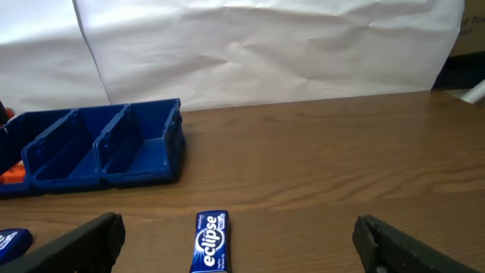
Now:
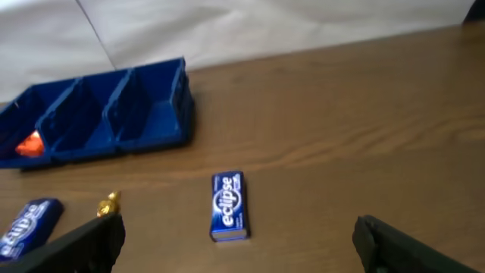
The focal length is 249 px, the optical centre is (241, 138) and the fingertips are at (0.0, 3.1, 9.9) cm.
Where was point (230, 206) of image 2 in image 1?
[213, 246]
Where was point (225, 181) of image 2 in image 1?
[209, 220]
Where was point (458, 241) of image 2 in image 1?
out of view
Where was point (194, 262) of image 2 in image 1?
out of view
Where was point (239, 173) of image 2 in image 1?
[225, 212]
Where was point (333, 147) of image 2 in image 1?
[317, 192]
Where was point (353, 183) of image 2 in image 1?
[336, 229]
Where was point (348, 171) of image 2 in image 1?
[331, 216]
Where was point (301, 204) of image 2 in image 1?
[285, 247]
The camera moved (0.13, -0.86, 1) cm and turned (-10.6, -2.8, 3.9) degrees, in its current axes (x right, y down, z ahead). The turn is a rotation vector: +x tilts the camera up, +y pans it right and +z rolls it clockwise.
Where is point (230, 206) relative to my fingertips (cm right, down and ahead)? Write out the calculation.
In image 1: (213, 246)
Lens distortion: small
Corrected for the turn = (213, 246) rotated by (10.6, 2.8, -3.9) degrees = (232, 196)
Shift in y = 196 - 206 = -10 px
Pixels from centre = 196 - 138 = 58 px
Depth = (focal length * move down - pixels from centre * move ahead) / shift = (249 * (-0.86) - 58 * 1) / (-10) = (-214.14 - 58) / (-10) = -272.14 / (-10) = 27.2 cm
Right of the camera = (x - centre x) * depth / focal length = (230 - 241) * 27.2 / 249 = -1.2 cm
Down from the camera = (y - centre y) * depth / focal length = (206 - 138) * 27.2 / 249 = 7.4 cm
From the fingertips = (right, down, depth) - fingertips = (-1.2, 7.4, 27.2) - (0.0, 3.1, 9.9) = (-1.2, 4.3, 17.3) cm
Is that point where the fingertips would close? no
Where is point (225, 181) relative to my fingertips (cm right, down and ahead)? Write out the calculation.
In image 1: (209, 220)
Lens distortion: small
Corrected for the turn = (209, 220) rotated by (10.6, 2.8, -3.9) degrees = (226, 173)
Shift in y = 173 - 181 = -8 px, too small to triangulate
Estimated depth ≈ 29.0 cm
Right of the camera = (x - centre x) * depth / focal length = (225 - 241) * 29.0 / 249 = -1.9 cm
Down from the camera = (y - centre y) * depth / focal length = (181 - 138) * 29.0 / 249 = 5.0 cm
From the fingertips = (right, down, depth) - fingertips = (-1.9, 5.0, 29.0) - (0.0, 3.1, 9.9) = (-1.9, 1.9, 19.1) cm
Is that point where the fingertips would close? no
